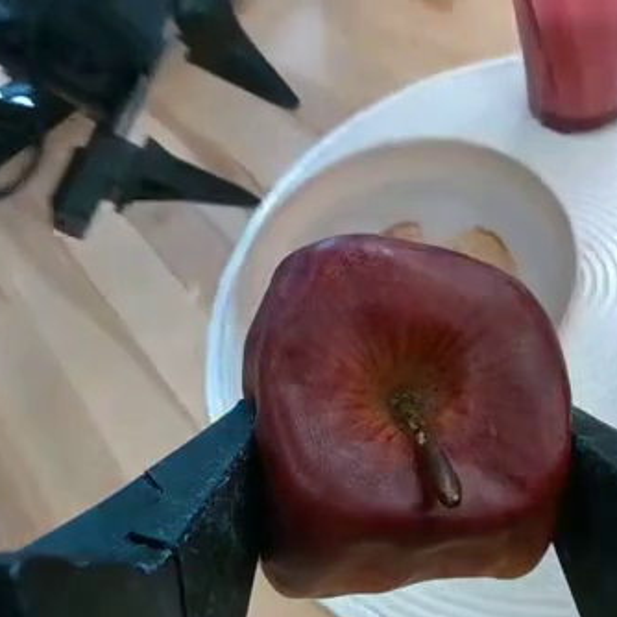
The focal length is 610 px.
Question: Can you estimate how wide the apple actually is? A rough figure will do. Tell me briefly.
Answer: In reality, the apple is 2 inches wide.

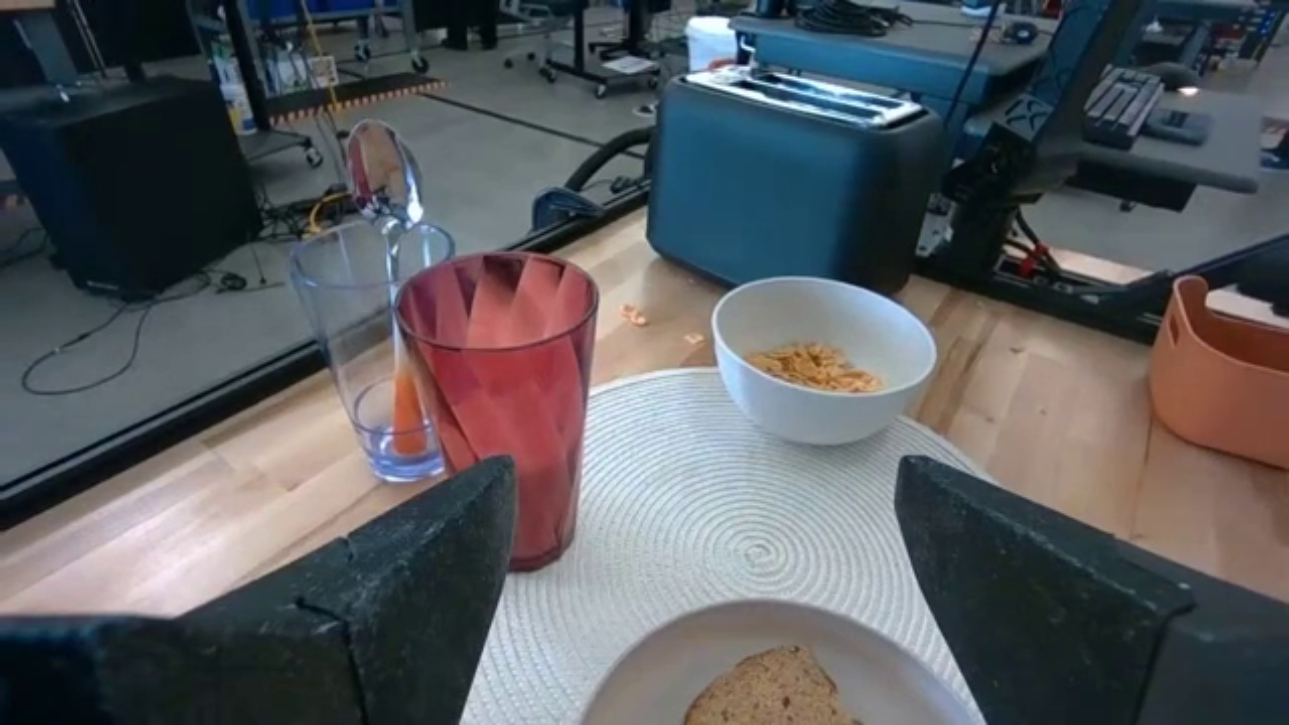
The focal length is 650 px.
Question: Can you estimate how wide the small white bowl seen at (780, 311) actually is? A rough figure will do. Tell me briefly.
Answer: In reality, the small white bowl seen at (780, 311) is 6 inches wide.

